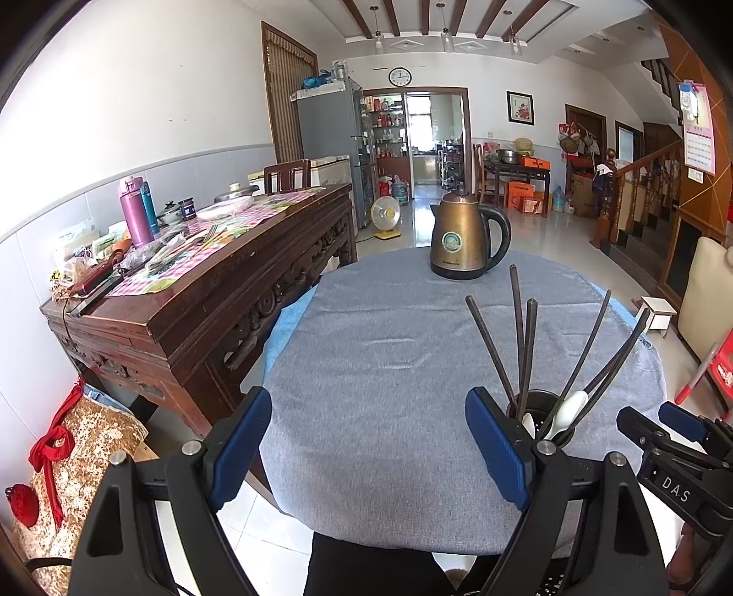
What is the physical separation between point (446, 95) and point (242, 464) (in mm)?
5263

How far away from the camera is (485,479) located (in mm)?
275

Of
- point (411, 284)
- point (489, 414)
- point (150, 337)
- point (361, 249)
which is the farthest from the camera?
point (361, 249)

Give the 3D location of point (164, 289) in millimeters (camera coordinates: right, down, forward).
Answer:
(-295, -37, 334)

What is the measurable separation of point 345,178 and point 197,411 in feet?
8.14

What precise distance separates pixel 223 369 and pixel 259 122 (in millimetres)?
2410

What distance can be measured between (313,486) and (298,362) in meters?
0.23

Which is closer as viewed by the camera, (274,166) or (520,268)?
(520,268)

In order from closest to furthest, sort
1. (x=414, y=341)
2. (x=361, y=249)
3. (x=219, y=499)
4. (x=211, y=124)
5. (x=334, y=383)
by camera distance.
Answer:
(x=219, y=499) < (x=334, y=383) < (x=414, y=341) < (x=211, y=124) < (x=361, y=249)

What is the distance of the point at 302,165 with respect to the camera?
137.4 cm

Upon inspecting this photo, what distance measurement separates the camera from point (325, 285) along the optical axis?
72.5 centimetres

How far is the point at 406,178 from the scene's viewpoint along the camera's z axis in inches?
168.86

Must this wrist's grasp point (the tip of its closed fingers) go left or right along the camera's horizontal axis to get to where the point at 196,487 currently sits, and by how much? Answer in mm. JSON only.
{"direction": "left", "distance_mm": 47}

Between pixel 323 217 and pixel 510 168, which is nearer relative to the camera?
pixel 323 217

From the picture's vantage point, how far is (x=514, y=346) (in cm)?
46.4

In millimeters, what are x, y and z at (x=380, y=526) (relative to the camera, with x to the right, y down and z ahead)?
(16, 236, 248)

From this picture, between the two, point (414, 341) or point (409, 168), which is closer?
point (414, 341)

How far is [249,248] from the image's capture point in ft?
1.55

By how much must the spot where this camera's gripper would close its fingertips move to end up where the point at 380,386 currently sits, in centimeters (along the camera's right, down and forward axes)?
(2.2, 7.6, 29.5)

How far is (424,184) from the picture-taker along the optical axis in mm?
4659

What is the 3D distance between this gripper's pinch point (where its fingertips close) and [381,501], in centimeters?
22.9

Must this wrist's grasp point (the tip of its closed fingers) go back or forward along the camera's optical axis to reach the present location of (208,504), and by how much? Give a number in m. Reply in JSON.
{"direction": "back", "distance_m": 0.076}

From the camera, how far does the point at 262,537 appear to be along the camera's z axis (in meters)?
0.65

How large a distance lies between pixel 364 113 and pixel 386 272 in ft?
12.12

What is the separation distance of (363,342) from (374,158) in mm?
3936

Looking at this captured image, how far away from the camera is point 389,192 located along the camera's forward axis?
418.6 centimetres

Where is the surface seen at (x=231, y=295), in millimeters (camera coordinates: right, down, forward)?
(-232, -32, 444)
